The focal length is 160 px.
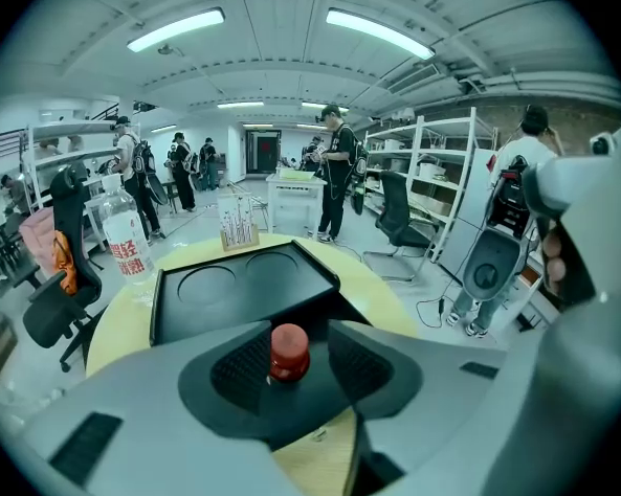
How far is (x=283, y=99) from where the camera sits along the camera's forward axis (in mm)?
3381

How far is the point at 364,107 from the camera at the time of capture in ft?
11.241

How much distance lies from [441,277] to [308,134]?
5374 mm

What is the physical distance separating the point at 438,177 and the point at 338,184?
1.443 m

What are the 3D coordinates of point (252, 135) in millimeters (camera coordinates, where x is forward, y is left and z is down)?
(4544, 1951, -3894)

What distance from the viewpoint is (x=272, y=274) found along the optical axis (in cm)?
23.3

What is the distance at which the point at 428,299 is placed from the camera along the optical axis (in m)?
1.292

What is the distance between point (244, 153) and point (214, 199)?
103.15 inches

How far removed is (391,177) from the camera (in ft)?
3.966

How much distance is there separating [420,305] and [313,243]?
1.350m

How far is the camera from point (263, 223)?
2424mm

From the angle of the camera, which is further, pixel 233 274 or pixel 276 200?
pixel 276 200

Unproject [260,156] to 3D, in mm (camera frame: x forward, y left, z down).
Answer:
(4841, 1716, -3181)

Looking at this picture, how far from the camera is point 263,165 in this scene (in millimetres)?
4985

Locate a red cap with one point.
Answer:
(289, 353)

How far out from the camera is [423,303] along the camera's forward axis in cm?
124.6

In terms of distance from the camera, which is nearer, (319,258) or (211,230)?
(319,258)

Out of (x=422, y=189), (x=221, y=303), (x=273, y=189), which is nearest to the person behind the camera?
(x=221, y=303)
